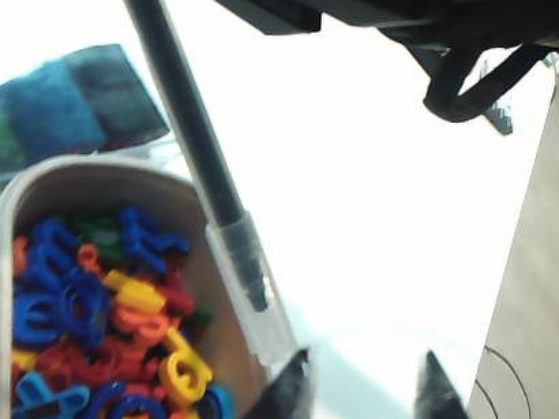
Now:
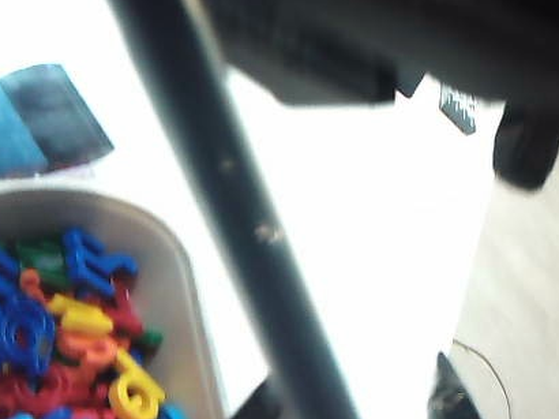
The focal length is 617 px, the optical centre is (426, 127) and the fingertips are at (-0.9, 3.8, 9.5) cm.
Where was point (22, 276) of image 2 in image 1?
[80, 250]
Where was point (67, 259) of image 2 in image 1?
[123, 236]
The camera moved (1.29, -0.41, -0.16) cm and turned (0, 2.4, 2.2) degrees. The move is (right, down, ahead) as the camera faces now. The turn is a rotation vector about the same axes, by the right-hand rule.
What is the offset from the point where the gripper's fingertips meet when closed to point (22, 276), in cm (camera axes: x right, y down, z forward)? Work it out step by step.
Same point in image 1: (80, 250)
Lens distortion: small
Without the rotation = (80, 250) rotated by (0, -2.4, -2.2) degrees = (50, 267)
Shift in x = 50 - 22 = 28 px
Pixels from centre = 50 - 426 = -376 px
Depth = (focal length * move right - pixels from centre * move ahead) / shift = (617 * 1.29 - (-376) * (-0.16)) / 28 = (795.93 - 60.16) / 28 = 735.77 / 28 = 26.3 cm
Right of the camera = (x - centre x) * depth / focal length = (22 - 426) * 26.3 / 617 = -17.2 cm
Down from the camera = (y - centre y) * depth / focal length = (276 - 127) * 26.3 / 617 = 6.4 cm
Offset = (right, down, depth) - fingertips = (-17.2, 6.4, 26.3) - (-0.9, 3.8, 9.5) = (-16.3, 2.6, 16.8) cm
If I closed now, would that point be between the fingertips? no
